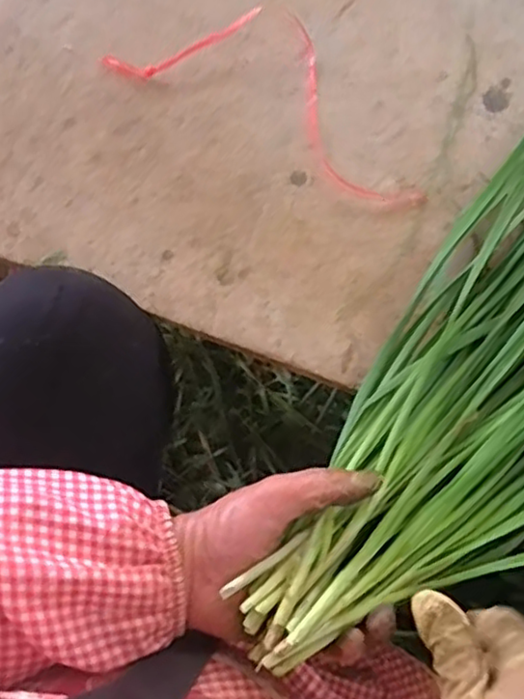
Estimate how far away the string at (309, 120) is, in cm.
44.9
